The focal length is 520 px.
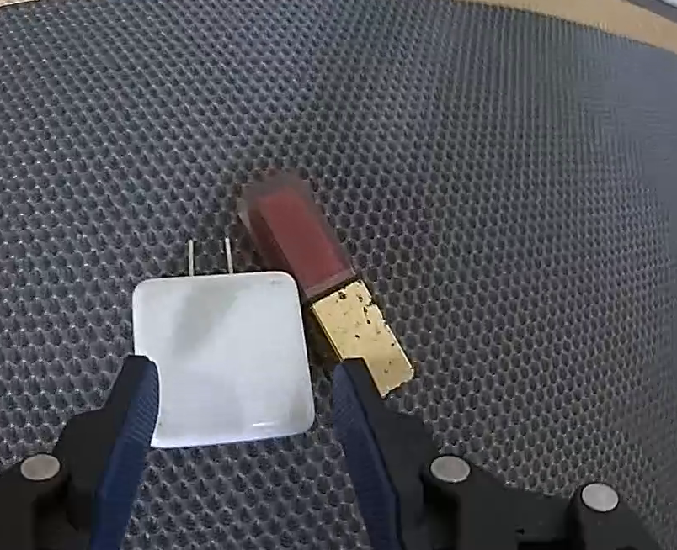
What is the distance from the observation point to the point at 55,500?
68 millimetres

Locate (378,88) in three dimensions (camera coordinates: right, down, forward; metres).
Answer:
(0.020, -0.082, 0.220)

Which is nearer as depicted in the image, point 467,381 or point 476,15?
point 467,381

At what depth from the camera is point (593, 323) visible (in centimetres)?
21.7

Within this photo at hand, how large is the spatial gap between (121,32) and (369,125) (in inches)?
4.57

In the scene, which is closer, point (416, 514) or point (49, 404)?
point (416, 514)

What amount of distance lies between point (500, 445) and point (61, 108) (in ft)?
0.705

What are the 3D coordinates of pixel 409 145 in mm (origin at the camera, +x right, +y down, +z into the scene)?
(31, -54, 214)

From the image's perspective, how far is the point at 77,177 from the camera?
0.551ft

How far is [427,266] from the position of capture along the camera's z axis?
20.0 centimetres

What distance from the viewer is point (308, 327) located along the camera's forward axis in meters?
0.167

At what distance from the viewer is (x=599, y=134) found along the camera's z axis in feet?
0.854

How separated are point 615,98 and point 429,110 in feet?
0.492

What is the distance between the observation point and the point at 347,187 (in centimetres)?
19.9

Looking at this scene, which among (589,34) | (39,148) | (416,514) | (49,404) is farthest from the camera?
(589,34)

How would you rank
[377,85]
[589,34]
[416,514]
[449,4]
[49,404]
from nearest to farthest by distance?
[416,514]
[49,404]
[377,85]
[449,4]
[589,34]

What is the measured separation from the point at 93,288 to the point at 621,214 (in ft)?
0.821

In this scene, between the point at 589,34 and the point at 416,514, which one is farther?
the point at 589,34

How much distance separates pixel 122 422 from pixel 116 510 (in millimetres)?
19

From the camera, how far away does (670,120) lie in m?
0.295

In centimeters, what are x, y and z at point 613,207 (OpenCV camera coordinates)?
(14.7, -3.2, 24.4)

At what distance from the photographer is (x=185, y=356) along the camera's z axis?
0.445ft

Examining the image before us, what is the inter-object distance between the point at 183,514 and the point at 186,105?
0.496 feet
